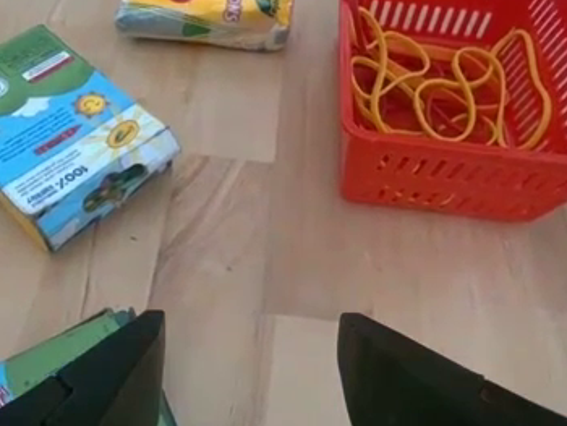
1. How far ahead along the tool axis is the small yellow packet from the TCP?
[A] 20.8 cm
[B] 11.4 cm
[A] 20.8 cm
2. how far should the hand go to the side and up or down to be in front of the small yellow packet
[A] left by 0.3 cm, then up by 7.0 cm
[B] left by 0.3 cm, then down by 7.0 cm
[A] left by 0.3 cm, then up by 7.0 cm
